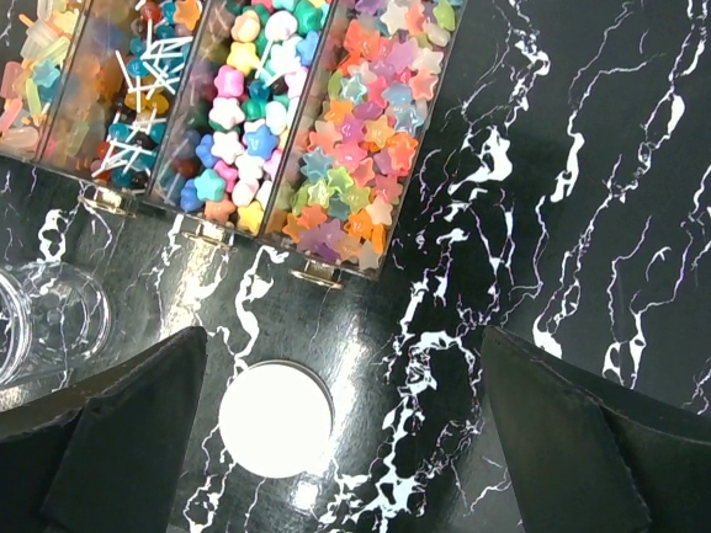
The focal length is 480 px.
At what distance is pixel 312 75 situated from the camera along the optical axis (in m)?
0.307

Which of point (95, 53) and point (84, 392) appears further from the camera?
point (95, 53)

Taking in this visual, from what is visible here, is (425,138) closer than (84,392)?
No

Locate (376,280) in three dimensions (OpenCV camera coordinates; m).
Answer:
(0.015, 0.010, 0.350)

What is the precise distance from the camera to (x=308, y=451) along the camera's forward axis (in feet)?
1.147

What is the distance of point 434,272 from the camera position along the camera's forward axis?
35.8cm

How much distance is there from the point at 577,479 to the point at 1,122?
443 mm

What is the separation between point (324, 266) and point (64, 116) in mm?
207

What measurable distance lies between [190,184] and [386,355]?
192mm

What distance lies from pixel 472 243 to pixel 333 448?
186 millimetres

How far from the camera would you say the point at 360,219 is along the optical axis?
1.136 ft

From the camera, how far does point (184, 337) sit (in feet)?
0.438

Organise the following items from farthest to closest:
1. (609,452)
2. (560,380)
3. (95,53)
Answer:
(95,53), (560,380), (609,452)

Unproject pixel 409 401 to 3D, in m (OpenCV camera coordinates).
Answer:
(0.040, 0.101, 0.357)

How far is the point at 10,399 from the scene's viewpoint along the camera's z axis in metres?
0.379

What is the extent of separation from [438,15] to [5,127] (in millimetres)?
336

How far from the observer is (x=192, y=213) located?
32.9 cm

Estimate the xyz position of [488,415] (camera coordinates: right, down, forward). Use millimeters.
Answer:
(98, 109, 353)

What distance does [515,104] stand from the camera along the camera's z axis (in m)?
0.356

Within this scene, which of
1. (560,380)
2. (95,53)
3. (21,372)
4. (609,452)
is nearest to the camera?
(609,452)

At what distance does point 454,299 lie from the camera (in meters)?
0.356

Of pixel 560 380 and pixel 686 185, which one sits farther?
pixel 686 185

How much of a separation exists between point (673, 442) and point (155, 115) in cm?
38.2
